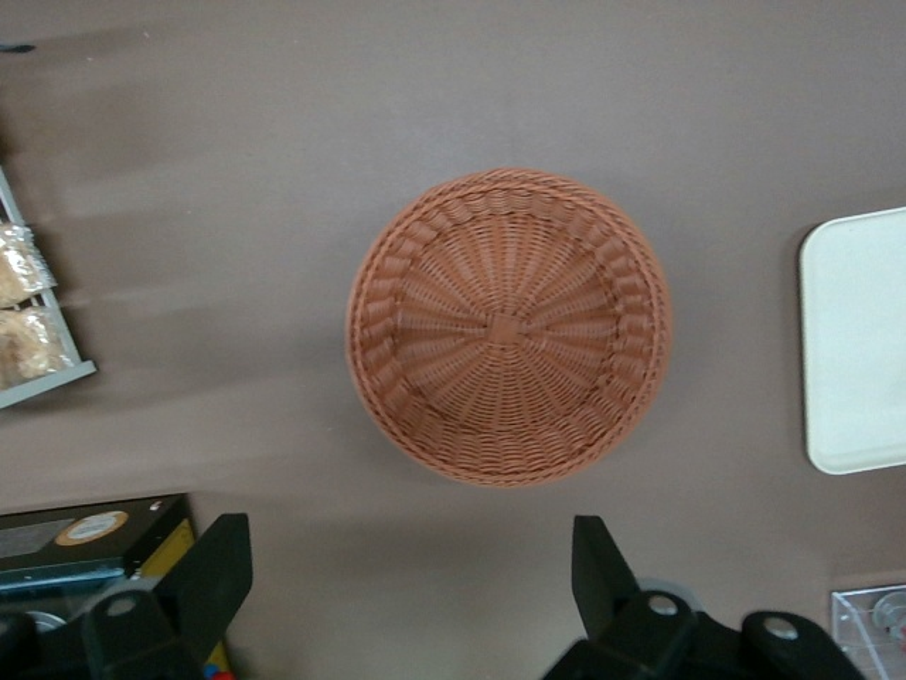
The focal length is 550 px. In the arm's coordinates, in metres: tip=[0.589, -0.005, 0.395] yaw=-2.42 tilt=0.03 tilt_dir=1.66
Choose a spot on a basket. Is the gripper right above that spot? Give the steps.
Basket: pixel (507, 326)
Where the gripper would land: (450, 325)
Gap right in the picture ~ 0.056 m
Gap up in the picture ~ -0.001 m
Picture right, in the arm's axes = (cos(yaw), sin(yaw)) = (cos(-2.42), sin(-2.42)) = (-0.751, -0.661)
Picture up, in the arm's axes = (-sin(yaw), cos(yaw)) = (0.661, -0.751)
Move = gap right * picture right + gap up * picture up = 0.056 * (-0.751, -0.661) + (-0.001) * (0.661, -0.751) = (-0.043, -0.036) m
New position = tip + move = (0.589, -0.005) + (-0.043, -0.036) = (0.546, -0.041) m
Distance to move = sqrt((-0.043)**2 + (-0.036)**2) = 0.056 m
Lined up (within 0.02 m)? 0.056 >= 0.02, so no
